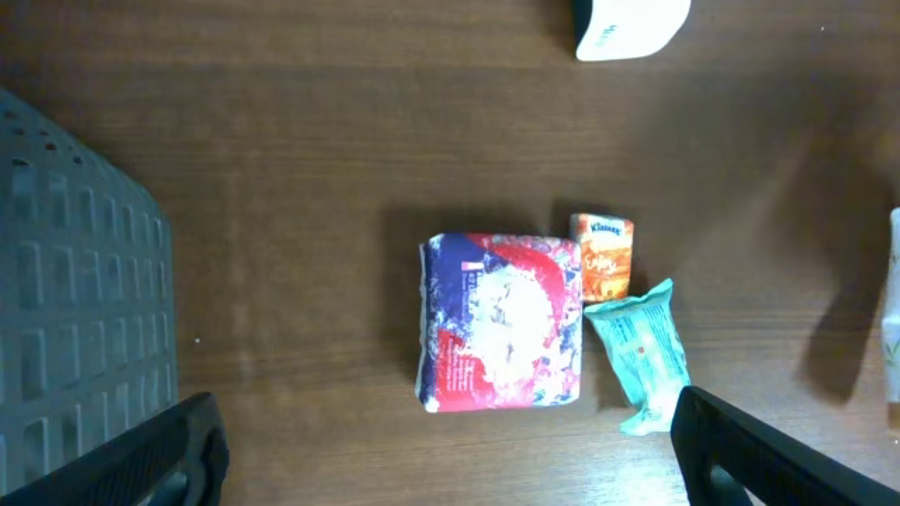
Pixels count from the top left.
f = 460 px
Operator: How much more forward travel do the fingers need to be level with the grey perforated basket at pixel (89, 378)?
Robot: 11 cm
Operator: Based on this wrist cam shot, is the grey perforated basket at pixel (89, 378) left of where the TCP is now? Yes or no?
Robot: yes
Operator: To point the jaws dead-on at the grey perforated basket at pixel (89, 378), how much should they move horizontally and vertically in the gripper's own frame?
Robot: left 19 cm and down 9 cm
